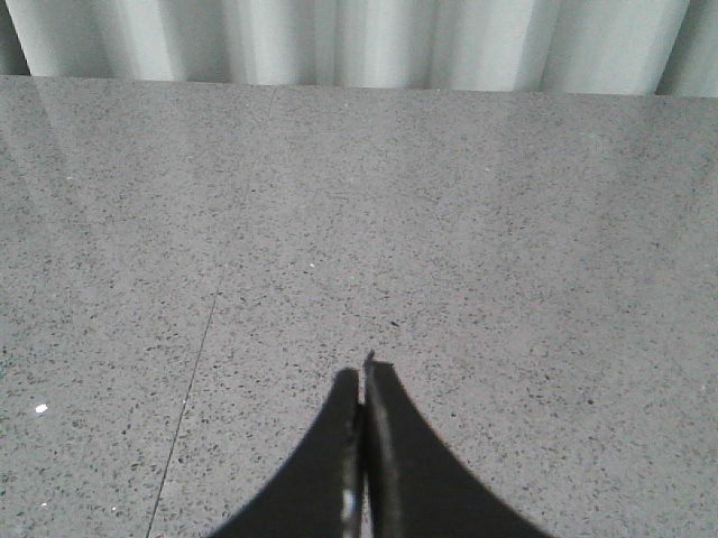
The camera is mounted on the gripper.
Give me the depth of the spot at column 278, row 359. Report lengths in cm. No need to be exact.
34 cm from the camera.
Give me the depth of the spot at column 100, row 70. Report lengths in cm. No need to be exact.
66 cm from the camera.
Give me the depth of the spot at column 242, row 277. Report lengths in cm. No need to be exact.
40 cm from the camera.
